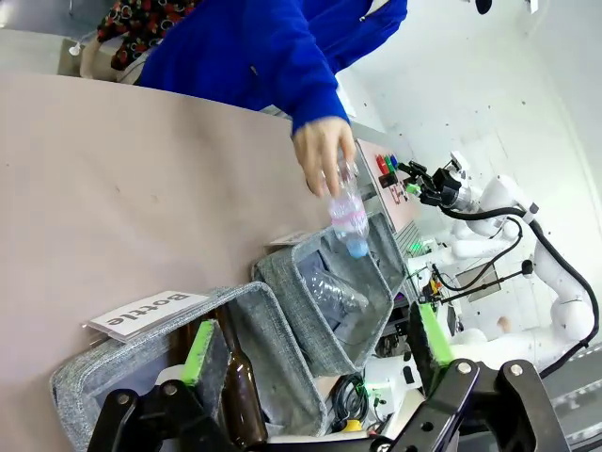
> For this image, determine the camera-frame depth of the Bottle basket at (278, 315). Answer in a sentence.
From the viewpoint of this photo, the Bottle basket at (278, 315) is 16.8 in away.
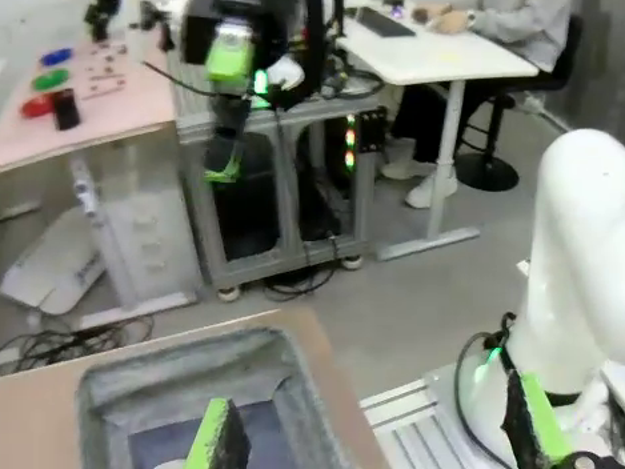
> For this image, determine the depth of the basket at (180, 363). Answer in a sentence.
From the viewpoint of this photo, the basket at (180, 363) is 17.7 in away.
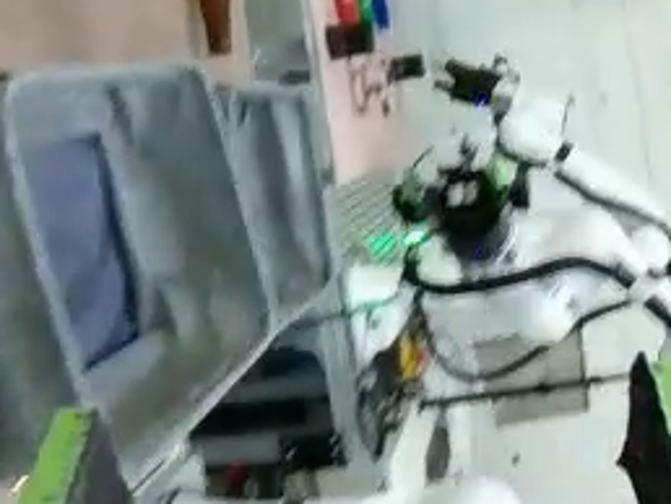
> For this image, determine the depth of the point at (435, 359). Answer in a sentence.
From the viewpoint of this photo, the point at (435, 359) is 97.0 in away.
